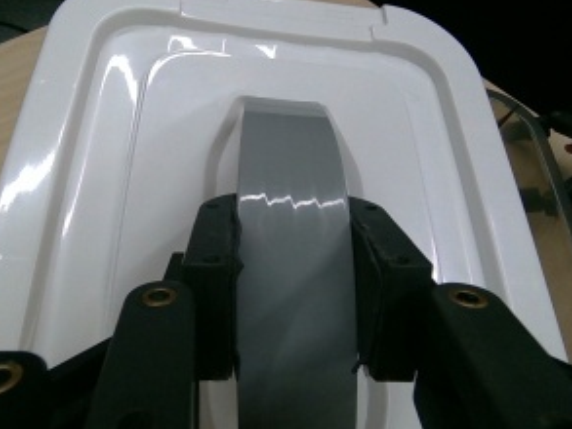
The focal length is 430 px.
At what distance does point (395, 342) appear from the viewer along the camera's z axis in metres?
0.080

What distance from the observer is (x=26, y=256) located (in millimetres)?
93

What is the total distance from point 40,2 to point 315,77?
1.581 meters

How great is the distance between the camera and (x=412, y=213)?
0.484 ft

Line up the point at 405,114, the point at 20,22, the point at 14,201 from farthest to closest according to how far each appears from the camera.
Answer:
the point at 20,22, the point at 405,114, the point at 14,201

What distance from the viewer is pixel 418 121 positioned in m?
0.170

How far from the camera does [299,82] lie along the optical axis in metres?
0.165

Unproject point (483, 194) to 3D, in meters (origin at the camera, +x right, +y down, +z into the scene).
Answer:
(0.067, -0.007, 0.150)

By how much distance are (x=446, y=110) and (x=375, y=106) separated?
0.029 m

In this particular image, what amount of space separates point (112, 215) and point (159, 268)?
0.021 meters

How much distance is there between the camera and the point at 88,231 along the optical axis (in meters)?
0.115

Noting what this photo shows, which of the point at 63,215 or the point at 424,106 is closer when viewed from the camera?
the point at 63,215

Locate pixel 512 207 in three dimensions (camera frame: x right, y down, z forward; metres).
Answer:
(0.079, -0.002, 0.155)

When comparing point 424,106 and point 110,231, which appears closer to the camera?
point 110,231

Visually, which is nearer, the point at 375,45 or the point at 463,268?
the point at 463,268

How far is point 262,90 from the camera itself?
16.0 centimetres

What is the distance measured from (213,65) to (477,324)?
132mm

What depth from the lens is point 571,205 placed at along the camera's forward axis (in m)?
0.356

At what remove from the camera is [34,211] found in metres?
0.100

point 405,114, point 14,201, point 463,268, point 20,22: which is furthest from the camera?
point 20,22

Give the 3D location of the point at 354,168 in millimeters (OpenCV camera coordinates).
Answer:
(23, -16, 150)

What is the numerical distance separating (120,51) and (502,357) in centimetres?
15.3
